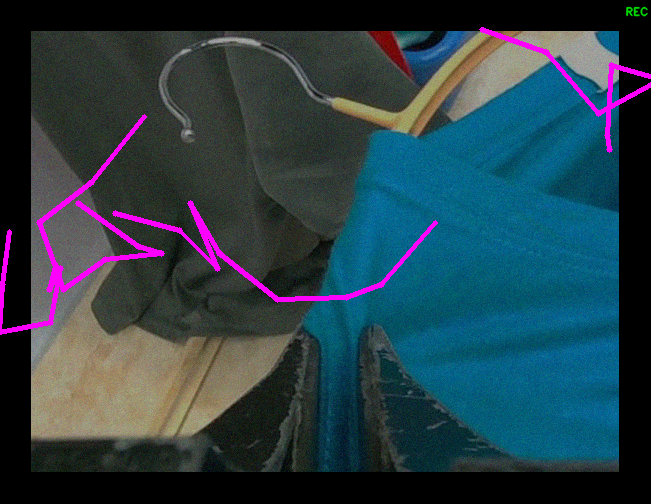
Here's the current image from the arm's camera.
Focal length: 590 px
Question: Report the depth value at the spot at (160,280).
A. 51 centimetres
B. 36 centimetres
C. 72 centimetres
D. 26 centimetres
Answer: C

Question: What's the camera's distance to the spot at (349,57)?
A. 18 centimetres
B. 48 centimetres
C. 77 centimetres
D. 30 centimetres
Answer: D

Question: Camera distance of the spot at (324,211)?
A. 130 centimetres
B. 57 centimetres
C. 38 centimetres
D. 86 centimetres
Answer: C

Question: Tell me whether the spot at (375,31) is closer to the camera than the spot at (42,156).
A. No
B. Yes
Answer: B

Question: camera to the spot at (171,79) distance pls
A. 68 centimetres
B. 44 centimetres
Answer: B

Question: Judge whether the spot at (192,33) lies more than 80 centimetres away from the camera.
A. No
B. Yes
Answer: A

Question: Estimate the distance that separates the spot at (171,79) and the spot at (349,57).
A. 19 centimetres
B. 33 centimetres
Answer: A

